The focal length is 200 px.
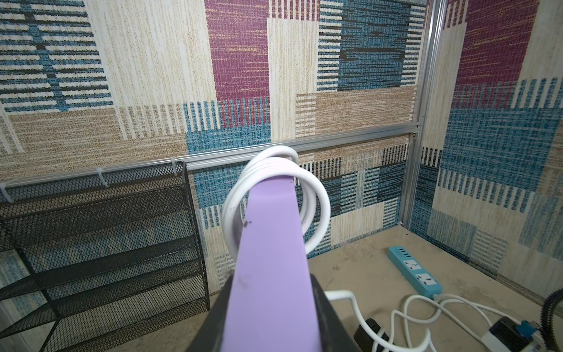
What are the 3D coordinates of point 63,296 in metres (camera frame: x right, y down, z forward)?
(-0.424, 0.239, 0.400)

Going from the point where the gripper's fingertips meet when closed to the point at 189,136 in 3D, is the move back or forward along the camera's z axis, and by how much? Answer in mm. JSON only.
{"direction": "forward", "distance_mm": 338}

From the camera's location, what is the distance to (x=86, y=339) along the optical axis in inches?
16.82

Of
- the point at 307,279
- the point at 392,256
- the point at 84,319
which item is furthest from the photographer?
the point at 392,256

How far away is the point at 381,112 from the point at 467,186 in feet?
1.115

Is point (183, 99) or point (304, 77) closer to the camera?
point (183, 99)

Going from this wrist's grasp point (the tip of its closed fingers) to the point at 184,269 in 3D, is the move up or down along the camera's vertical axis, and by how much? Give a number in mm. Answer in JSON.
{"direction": "down", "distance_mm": 183}

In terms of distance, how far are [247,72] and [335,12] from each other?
0.887ft

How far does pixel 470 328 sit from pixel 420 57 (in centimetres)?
70.6

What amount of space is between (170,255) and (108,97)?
0.343 m

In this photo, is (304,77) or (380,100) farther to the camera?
(380,100)

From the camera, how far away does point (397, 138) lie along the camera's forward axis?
71.0cm

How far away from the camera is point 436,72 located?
2.082 ft

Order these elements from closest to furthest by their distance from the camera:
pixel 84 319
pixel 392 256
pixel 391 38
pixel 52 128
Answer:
pixel 52 128
pixel 84 319
pixel 391 38
pixel 392 256

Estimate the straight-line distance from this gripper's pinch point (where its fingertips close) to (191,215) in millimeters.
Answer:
394

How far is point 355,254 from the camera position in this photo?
0.673 metres

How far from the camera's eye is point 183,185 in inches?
16.36

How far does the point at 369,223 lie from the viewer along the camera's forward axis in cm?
77.4

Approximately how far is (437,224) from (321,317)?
0.878 metres

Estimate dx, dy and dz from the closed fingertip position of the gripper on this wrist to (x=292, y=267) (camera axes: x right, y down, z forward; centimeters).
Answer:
(0.9, -1.0, -0.8)

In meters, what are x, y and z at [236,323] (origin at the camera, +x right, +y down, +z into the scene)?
(-0.012, 0.049, 0.068)

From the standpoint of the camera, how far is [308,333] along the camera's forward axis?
0.066 metres

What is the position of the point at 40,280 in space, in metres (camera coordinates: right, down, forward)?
(-0.447, 0.198, 0.378)

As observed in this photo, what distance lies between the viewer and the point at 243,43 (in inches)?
16.66

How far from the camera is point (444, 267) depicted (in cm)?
59.6

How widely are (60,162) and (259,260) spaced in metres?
0.458

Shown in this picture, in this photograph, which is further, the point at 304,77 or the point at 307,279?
the point at 304,77
